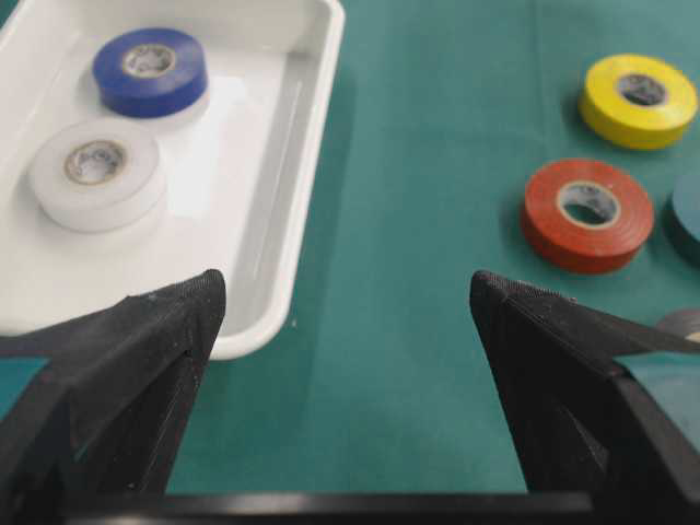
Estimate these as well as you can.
<question>Q: distance between the spot at pixel x=133, y=308 and the spot at pixel x=672, y=322?
[A] 170 mm
[B] 318 mm
[C] 90 mm</question>
<answer>[B]</answer>
<question>Is the distance from the camera to the spot at pixel x=161, y=439 smaller than the distance from the camera to the spot at pixel x=269, y=354?
[A] Yes
[B] No</question>
<answer>[A]</answer>
<question>Is the spot at pixel x=133, y=308 farther from the camera than the spot at pixel x=672, y=322, or is it the other way around?
[A] the spot at pixel x=133, y=308
[B] the spot at pixel x=672, y=322</question>
<answer>[B]</answer>
<question>From the viewpoint of this shot, is the spot at pixel x=441, y=364 under 300 mm away?
[A] No
[B] Yes</question>
<answer>[A]</answer>
<question>The spot at pixel x=161, y=439 from the spot at pixel x=269, y=354, distance?
[A] 241 mm
[B] 54 mm
[C] 114 mm
[D] 509 mm</question>
<answer>[A]</answer>
<question>For this image, determine the depth of the spot at pixel x=126, y=198.
[A] 401 mm
[B] 1177 mm
[C] 688 mm</question>
<answer>[A]</answer>
